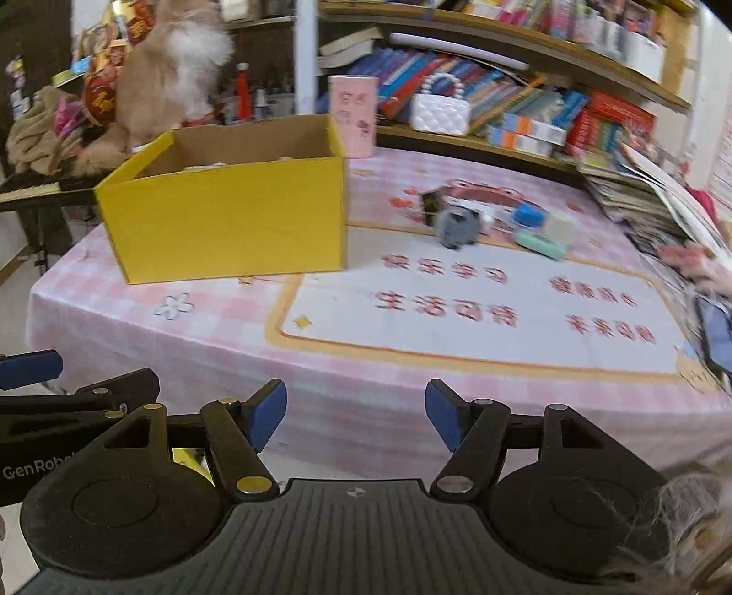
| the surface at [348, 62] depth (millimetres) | 608 |
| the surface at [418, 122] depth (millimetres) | 646 |
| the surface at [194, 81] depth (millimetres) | 573 |
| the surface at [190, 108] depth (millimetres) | 629 |
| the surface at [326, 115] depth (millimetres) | 416 |
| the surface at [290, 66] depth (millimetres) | 775 |
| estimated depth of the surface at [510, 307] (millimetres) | 312 |
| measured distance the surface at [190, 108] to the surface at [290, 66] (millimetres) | 326 |
